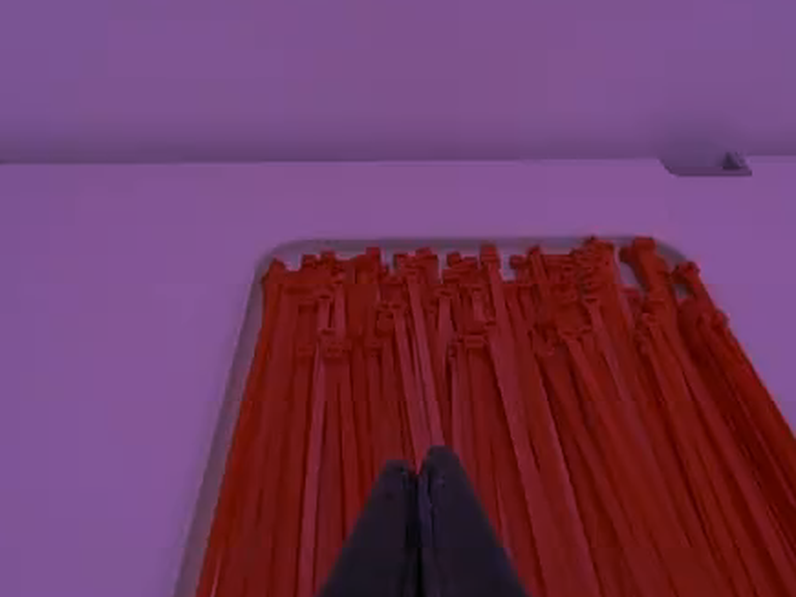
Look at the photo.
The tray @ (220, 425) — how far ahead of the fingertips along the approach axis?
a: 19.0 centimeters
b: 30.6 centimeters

a: 19.0 centimeters

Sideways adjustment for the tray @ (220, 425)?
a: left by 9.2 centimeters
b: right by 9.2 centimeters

a: left by 9.2 centimeters

